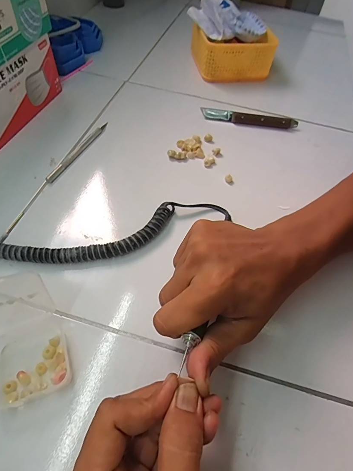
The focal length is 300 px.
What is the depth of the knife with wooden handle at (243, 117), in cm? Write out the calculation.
Edge pixels: (202, 113), (297, 125)
True span ≈ 15.4 cm
Span in pixels = √((297 − 202)² + (125 − 113)²) = 96 px
Distance from the camera = focal length × true span / span in pixels = 300 × 15.4 / 96 = 48.1 cm
